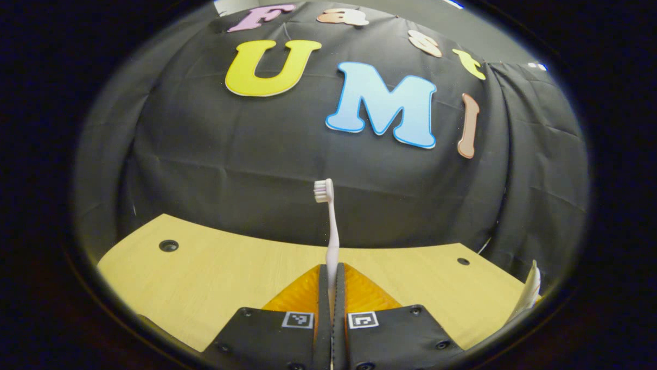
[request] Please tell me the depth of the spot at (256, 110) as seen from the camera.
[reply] 50.1 centimeters
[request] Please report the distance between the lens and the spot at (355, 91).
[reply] 51.1 centimeters
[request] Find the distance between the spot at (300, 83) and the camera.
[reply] 48.8 centimeters
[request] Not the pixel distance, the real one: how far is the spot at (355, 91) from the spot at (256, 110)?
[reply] 34.1 centimeters
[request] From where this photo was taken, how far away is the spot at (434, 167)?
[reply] 57.3 centimeters
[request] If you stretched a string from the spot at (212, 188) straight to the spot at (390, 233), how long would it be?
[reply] 71.0 centimeters
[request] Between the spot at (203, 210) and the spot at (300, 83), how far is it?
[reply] 64.8 centimeters
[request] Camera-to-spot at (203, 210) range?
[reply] 55.8 centimeters
